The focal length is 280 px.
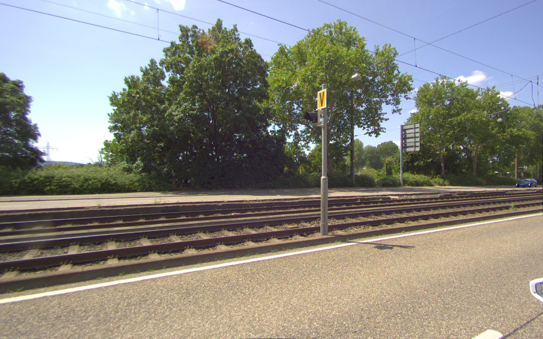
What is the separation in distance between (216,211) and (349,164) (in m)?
24.0

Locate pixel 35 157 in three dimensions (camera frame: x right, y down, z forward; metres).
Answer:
(-18.97, -1.09, 22.14)

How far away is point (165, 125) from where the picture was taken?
19.2 meters

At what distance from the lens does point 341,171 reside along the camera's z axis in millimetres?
31975

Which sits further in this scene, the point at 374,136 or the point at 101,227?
the point at 374,136

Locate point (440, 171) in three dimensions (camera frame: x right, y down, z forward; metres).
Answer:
(27.35, -0.04, 45.72)

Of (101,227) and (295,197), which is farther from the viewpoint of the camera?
(295,197)

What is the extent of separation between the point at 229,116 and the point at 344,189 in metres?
12.8

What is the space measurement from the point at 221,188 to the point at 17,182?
1271 cm

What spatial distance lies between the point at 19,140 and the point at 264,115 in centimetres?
1915

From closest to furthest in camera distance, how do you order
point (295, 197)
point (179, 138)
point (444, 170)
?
1. point (295, 197)
2. point (179, 138)
3. point (444, 170)

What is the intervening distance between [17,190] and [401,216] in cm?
2068

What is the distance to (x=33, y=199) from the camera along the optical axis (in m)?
14.3

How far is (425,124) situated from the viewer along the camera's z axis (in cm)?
4380

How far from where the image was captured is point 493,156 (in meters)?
56.6

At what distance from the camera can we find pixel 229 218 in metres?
9.43

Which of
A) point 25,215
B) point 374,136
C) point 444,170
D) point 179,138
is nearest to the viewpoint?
point 25,215

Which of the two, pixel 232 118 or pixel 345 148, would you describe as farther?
pixel 345 148

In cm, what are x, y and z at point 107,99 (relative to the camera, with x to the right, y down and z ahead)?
(-1519, -636, 2552)

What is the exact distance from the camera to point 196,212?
11027mm

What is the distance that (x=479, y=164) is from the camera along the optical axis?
50886mm

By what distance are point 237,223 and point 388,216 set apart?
19.7 feet

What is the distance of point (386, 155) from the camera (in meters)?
46.8
